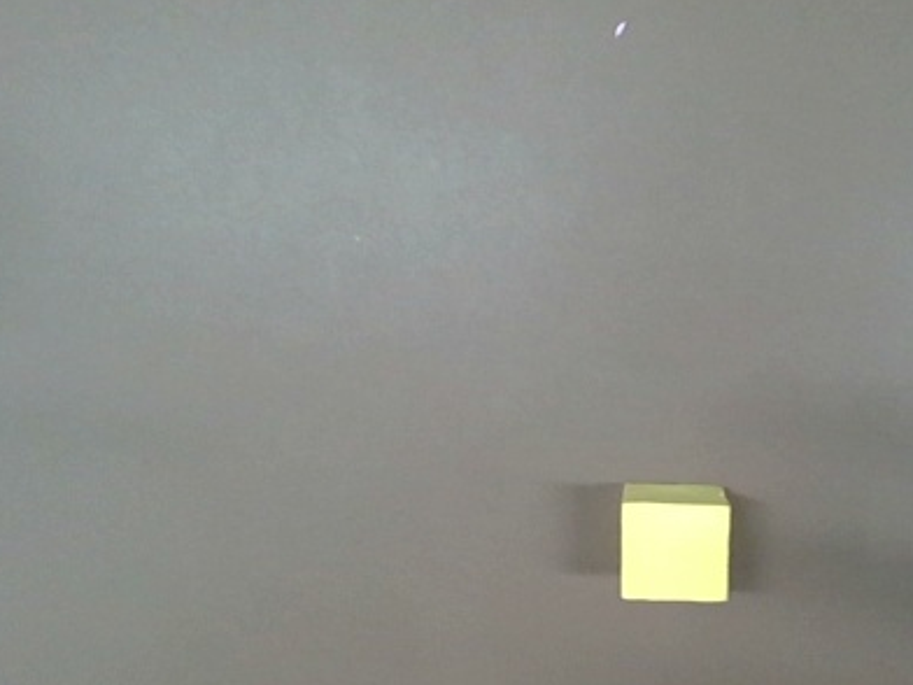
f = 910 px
If the small yellow matte foam cube at (676, 525) were slid straight up to the top edge of the photo, would it still be in the right half?
yes
After flipping this image so top swaps with bottom, is the small yellow matte foam cube at (676, 525) on the left or right?
right
